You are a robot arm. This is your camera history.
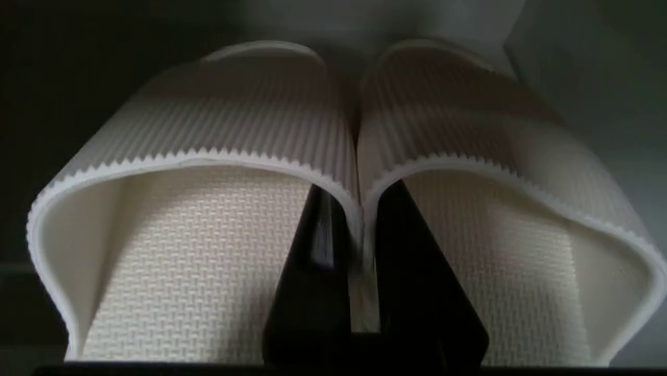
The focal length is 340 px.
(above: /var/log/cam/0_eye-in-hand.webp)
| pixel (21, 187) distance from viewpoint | 22.8 centimeters. |
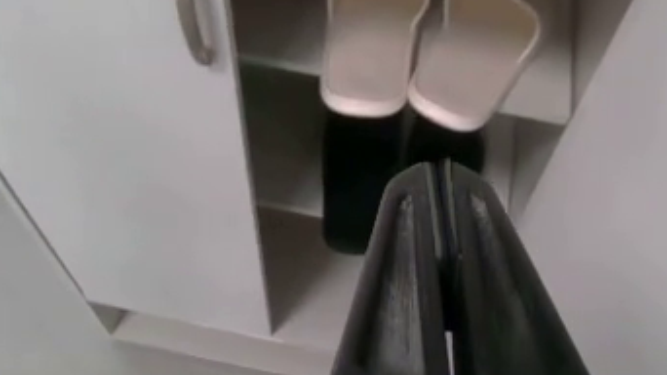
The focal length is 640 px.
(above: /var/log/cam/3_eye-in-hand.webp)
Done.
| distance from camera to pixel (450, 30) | 56.8 centimeters. |
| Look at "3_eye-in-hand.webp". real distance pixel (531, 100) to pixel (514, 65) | 3.9 centimeters. |
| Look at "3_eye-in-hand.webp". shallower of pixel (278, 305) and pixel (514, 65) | Pixel (514, 65). |
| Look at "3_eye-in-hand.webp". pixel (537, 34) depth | 53.9 centimeters. |
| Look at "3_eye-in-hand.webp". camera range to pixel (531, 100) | 56.0 centimeters. |
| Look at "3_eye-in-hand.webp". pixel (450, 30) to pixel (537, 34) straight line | 7.7 centimeters. |
